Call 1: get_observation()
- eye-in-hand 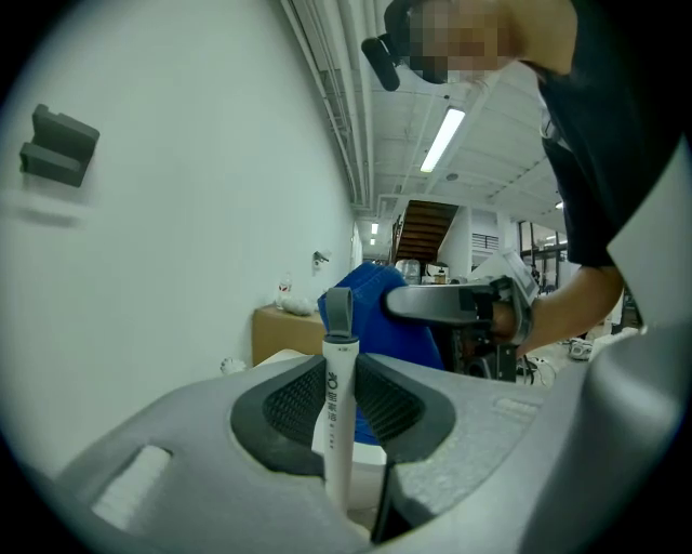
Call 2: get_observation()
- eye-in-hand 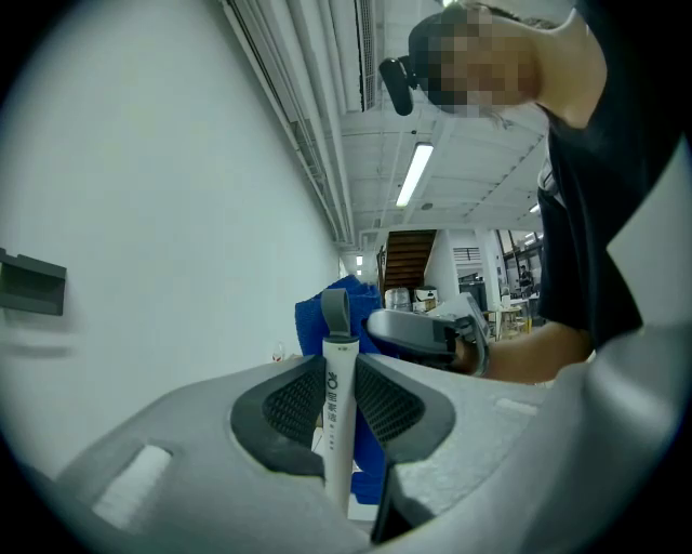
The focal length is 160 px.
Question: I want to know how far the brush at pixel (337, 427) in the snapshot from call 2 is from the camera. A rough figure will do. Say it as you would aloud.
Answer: nine centimetres

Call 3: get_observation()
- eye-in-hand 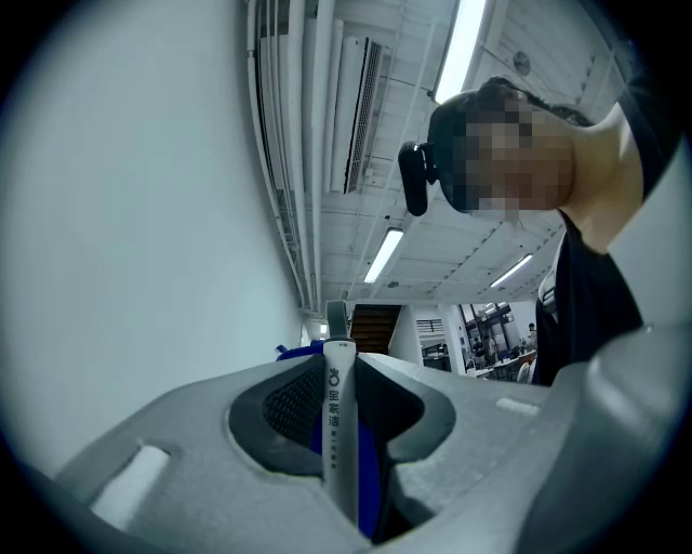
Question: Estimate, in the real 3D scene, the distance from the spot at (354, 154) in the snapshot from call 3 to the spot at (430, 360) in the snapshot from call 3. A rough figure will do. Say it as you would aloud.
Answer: four hundred fifteen centimetres

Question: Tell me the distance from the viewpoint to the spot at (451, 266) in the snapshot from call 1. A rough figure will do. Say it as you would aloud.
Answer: three hundred fifty-six centimetres

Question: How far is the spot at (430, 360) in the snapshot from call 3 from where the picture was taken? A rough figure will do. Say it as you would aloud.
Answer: three hundred twenty-six centimetres

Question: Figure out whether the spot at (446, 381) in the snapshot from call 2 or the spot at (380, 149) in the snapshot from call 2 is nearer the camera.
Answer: the spot at (446, 381) in the snapshot from call 2

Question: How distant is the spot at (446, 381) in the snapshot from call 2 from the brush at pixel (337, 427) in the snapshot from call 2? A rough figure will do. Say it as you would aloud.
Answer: nine centimetres

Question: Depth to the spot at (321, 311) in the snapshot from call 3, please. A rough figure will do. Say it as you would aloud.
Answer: four hundred eight centimetres

